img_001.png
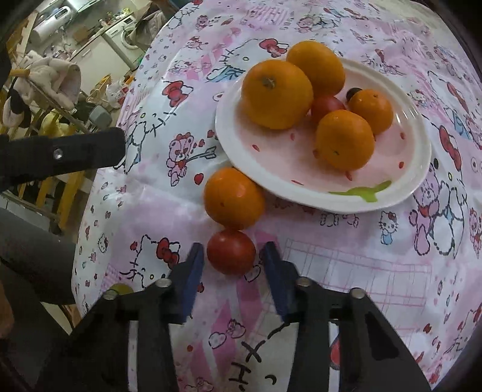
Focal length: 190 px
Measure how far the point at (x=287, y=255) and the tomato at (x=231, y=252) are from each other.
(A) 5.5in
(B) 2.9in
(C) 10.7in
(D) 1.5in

D

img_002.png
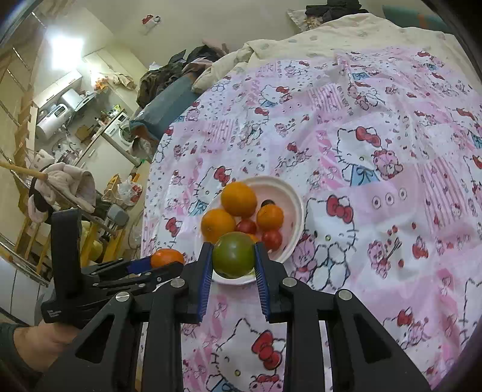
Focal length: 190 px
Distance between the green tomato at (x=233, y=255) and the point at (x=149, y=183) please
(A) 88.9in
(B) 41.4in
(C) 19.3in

C

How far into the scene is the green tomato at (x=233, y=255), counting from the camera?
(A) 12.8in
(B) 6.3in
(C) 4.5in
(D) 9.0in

C

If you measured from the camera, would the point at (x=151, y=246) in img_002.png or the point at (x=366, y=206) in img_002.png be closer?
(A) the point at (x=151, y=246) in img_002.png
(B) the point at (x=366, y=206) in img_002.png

B

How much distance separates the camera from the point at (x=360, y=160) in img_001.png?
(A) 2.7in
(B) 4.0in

B

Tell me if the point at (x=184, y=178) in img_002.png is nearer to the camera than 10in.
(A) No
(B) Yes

A

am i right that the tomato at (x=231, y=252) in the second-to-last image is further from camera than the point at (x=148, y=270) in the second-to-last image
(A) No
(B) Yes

A

